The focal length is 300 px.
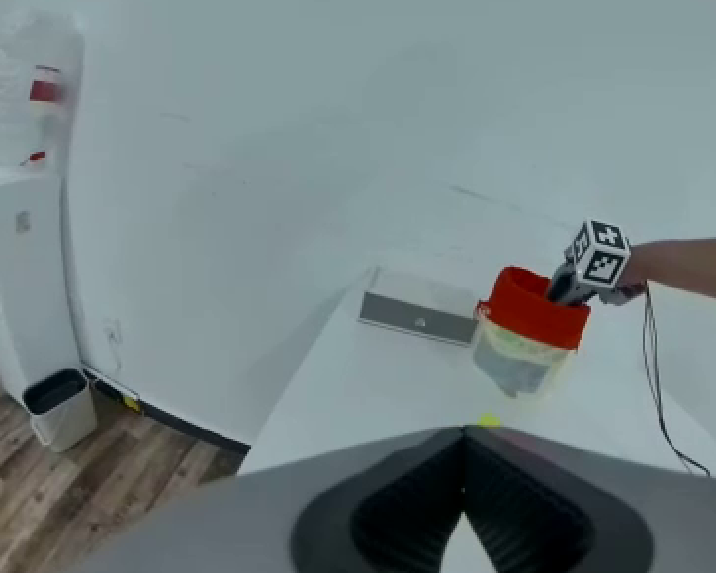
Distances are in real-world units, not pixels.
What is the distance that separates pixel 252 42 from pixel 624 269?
89.5 centimetres

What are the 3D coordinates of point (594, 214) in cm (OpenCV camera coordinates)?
(54.0, -17.8, 54.0)

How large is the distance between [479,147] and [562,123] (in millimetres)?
204

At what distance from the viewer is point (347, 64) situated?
581mm

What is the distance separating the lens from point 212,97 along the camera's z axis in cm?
66.8

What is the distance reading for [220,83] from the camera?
0.654 m

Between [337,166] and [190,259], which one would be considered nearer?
[337,166]

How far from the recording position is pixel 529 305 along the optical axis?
0.400 meters

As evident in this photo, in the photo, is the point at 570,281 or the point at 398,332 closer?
the point at 570,281

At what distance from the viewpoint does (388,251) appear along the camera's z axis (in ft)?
2.252

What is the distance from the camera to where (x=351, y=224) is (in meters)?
0.686

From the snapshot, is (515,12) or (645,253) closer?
(645,253)

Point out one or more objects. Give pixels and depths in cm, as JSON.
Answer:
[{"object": "container", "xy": [527, 319], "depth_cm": 40.2}]

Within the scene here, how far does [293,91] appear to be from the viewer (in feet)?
2.051

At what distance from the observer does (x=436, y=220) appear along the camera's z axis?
63.9 centimetres

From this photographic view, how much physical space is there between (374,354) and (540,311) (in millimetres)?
283

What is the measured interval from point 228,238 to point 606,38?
1.036 metres

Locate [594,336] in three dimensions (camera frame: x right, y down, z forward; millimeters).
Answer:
(624, 144, 629)
